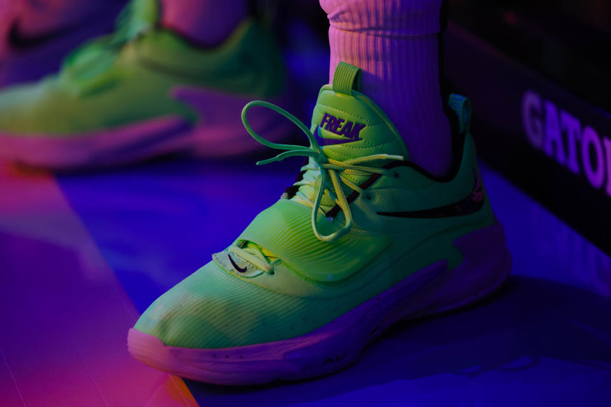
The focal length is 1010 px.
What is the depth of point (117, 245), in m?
0.976
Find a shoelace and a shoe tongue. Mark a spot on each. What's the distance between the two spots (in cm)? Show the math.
Shoelace: at (324, 169), depth: about 76.5 cm
Shoe tongue: at (352, 120), depth: about 76.4 cm
Offset in the image plane: about 4.2 cm
Depth offset = 76.5 - 76.4 = 0.1 cm
Total distance = sqrt(offset in the image plane^2 + depth offset^2) = sqrt(4.2^2 + 0.1^2) = 4.2 cm
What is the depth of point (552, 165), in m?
1.053
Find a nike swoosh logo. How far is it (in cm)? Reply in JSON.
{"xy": [447, 209], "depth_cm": 79.4}
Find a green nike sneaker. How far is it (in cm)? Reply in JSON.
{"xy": [331, 253], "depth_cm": 74.8}
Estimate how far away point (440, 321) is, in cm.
81.1
